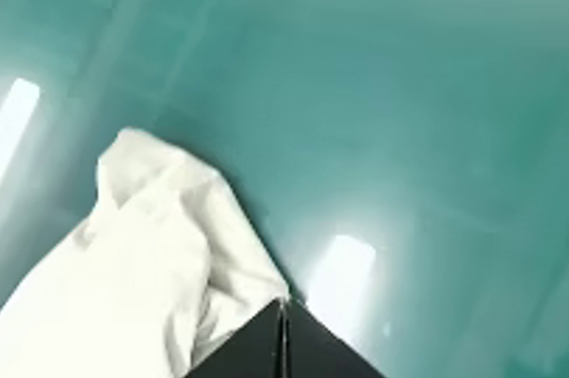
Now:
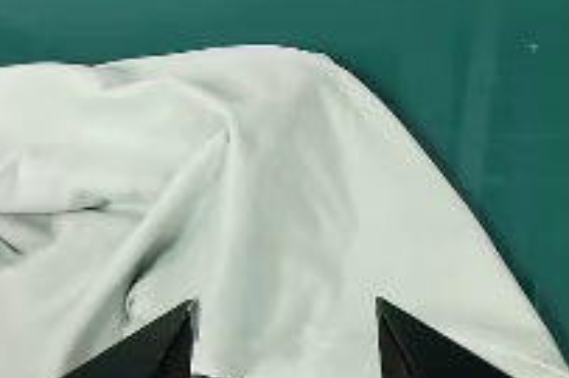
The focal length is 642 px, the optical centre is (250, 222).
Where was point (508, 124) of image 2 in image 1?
out of view
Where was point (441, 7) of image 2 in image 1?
out of view
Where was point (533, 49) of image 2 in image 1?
out of view
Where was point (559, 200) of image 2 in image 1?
out of view
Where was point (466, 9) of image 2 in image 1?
out of view
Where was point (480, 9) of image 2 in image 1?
out of view
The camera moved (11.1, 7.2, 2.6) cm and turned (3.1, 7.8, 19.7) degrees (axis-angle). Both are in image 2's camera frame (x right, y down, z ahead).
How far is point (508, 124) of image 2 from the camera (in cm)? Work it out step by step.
In image 1: out of view, so can't triangulate
Estimated depth: about 39.9 cm
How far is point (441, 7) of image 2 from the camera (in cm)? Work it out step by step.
In image 1: out of view, so can't triangulate
Estimated depth: about 42.3 cm
